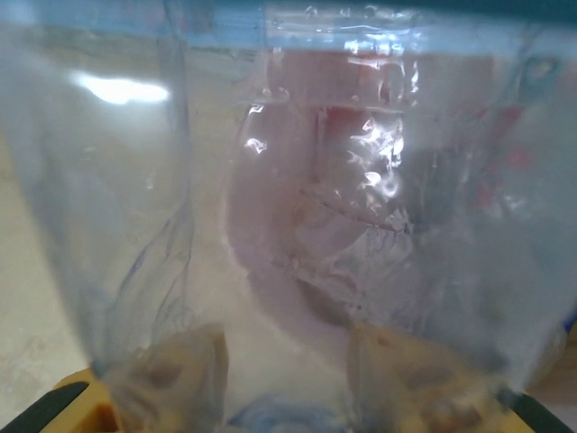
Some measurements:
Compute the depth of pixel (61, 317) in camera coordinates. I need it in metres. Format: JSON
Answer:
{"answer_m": 0.475}
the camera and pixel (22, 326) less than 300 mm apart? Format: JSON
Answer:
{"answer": false}
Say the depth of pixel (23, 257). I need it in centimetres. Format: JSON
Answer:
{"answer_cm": 51.6}
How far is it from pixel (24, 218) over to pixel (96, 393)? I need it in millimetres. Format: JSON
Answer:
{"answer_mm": 603}
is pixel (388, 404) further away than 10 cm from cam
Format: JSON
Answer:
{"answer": false}
